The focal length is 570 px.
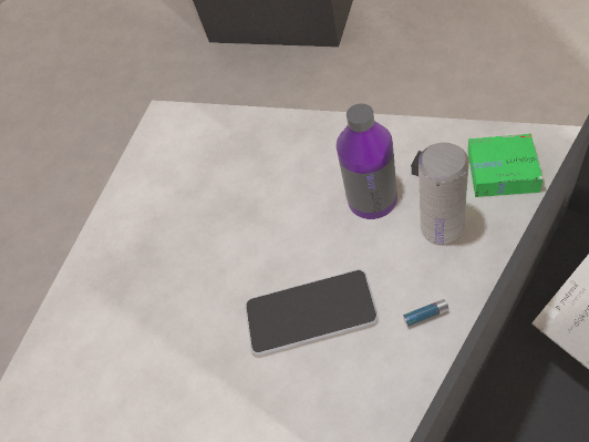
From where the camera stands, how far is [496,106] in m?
1.565

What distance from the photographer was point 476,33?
5.720ft

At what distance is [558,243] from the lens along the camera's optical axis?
0.652m

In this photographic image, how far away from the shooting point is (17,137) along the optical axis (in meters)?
1.874

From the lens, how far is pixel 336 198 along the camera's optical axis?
0.754 m

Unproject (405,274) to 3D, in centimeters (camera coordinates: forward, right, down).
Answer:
(67.4, 13.3, 6.3)

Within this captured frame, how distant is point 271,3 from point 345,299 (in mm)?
1335

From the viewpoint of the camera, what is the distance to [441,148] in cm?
59.7

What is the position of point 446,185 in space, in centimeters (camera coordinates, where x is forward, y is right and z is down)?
(58.4, 15.9, -3.7)

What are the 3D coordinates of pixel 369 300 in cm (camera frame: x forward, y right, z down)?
(65.6, 8.7, 9.1)

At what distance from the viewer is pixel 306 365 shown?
25.15 inches

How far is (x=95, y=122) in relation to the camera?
6.055 ft

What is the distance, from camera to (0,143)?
187.4 cm
